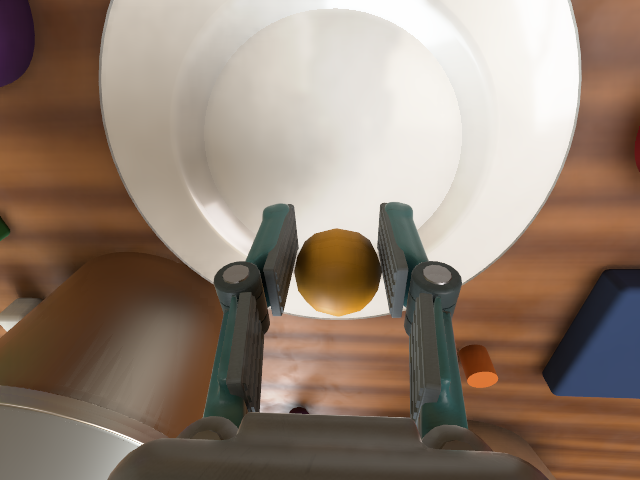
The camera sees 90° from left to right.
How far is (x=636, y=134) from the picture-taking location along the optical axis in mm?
185

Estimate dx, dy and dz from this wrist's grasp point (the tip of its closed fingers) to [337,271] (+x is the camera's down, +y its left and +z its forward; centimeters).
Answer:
(1.0, 0.0, -1.5)

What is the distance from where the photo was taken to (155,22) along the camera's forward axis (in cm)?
15.3

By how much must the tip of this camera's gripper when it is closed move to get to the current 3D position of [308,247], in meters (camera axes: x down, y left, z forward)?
(0.001, 0.012, -0.006)

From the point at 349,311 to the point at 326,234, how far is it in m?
0.03

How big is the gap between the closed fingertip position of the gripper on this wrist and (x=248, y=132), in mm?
102

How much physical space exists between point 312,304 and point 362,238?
0.112ft

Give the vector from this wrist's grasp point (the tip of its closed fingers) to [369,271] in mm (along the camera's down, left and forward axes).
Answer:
(10, -12, -11)

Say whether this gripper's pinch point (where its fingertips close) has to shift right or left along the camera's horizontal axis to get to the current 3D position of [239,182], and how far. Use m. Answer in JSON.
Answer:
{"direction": "left", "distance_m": 0.061}

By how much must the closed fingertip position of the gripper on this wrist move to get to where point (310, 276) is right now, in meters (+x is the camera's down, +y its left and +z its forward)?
(0.012, 0.011, -0.011)

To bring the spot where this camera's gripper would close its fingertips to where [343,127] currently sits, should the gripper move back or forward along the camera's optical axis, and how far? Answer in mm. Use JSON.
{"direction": "forward", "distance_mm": 53}

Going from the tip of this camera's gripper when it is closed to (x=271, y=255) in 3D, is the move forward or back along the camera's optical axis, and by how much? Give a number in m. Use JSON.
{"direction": "back", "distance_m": 0.023}

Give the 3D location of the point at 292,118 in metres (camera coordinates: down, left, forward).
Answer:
(-0.071, 0.016, 0.188)

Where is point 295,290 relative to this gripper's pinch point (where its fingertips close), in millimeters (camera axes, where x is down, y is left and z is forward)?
(38, 26, 117)

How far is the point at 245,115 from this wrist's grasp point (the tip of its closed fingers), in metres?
0.10

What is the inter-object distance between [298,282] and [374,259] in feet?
0.11

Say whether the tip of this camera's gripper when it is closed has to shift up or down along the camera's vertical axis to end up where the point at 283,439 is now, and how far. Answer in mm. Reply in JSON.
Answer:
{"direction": "down", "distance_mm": 32}

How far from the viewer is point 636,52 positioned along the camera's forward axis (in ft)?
0.53

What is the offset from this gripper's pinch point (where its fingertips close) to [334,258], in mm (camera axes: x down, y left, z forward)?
(5, 2, -14)

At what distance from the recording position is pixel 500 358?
31.4 cm
